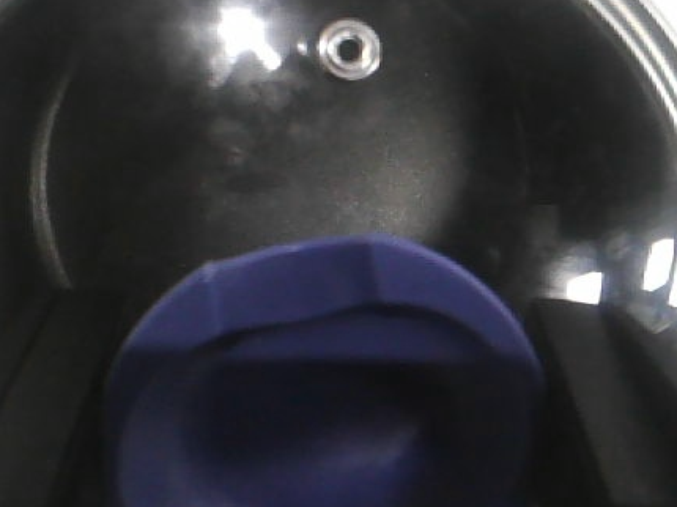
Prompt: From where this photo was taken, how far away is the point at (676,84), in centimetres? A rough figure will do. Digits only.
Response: 14

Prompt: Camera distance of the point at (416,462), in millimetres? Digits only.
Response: 102

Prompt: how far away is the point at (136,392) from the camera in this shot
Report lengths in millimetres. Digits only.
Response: 95

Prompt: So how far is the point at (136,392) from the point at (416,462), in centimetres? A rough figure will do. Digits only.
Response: 4

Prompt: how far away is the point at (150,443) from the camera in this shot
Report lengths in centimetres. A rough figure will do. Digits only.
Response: 10

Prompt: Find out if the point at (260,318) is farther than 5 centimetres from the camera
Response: Yes

